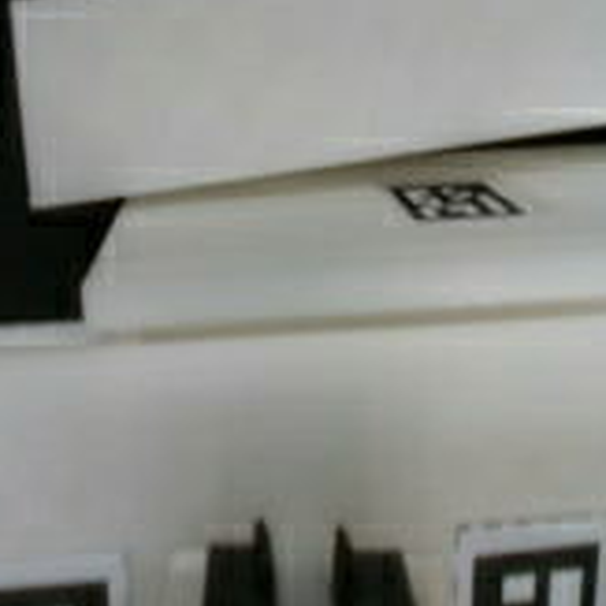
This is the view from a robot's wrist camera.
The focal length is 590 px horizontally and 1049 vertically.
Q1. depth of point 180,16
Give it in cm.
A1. 10.0 centimeters

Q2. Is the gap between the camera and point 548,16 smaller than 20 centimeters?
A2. yes

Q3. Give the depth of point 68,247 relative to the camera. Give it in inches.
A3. 5.1 inches

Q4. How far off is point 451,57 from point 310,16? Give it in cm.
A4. 2.6 centimeters

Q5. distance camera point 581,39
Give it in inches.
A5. 4.4 inches

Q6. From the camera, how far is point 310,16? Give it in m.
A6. 0.104 meters

